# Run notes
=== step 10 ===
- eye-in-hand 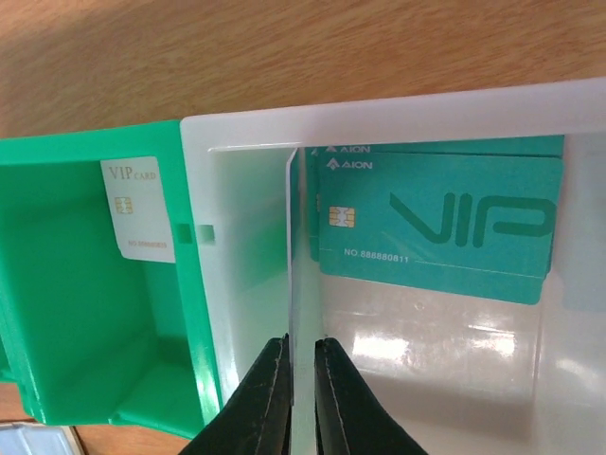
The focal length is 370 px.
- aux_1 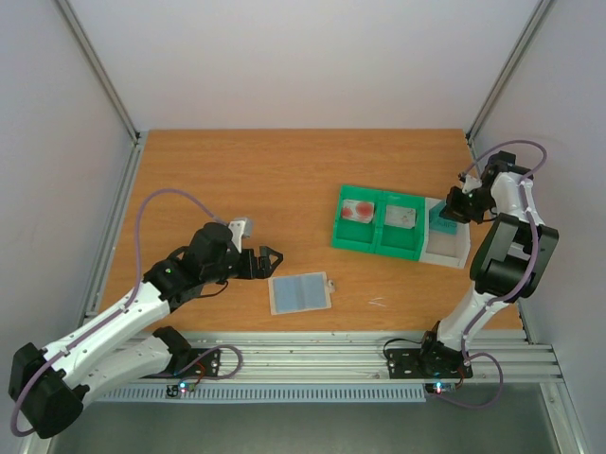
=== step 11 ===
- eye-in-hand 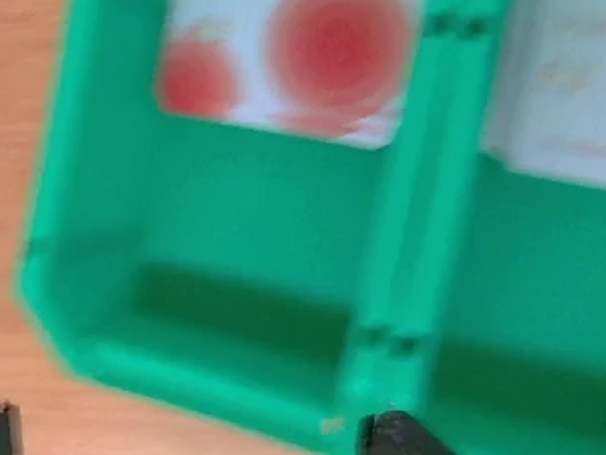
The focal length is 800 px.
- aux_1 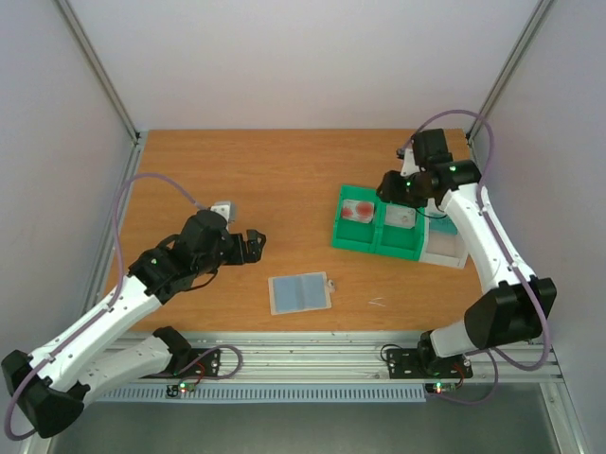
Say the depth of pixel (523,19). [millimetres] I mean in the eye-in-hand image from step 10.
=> Somewhere near 133 mm.
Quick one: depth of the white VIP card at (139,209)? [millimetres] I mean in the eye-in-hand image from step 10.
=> I'd estimate 194 mm.
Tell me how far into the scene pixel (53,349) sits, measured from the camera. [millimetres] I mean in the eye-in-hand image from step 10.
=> Looks like 187 mm.
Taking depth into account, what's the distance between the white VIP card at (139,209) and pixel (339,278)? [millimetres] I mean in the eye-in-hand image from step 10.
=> ~110 mm
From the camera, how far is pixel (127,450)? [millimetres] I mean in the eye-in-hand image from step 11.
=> 333 mm, roughly.
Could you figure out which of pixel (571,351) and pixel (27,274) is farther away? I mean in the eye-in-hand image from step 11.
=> That's pixel (571,351).
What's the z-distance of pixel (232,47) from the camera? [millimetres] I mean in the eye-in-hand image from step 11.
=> I'd say 287 mm.
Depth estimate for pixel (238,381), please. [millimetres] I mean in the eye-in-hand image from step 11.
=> Around 277 mm.
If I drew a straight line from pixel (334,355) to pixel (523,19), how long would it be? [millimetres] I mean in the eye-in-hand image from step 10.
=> Somewhere around 136 mm.
